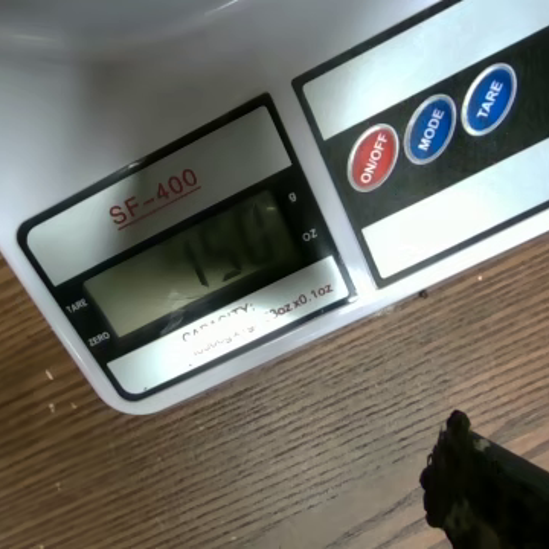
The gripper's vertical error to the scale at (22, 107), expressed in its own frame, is 5.8 centimetres up.
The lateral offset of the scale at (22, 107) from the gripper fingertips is 4.1 centimetres to the left.
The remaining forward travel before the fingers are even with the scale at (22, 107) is 4.5 centimetres.
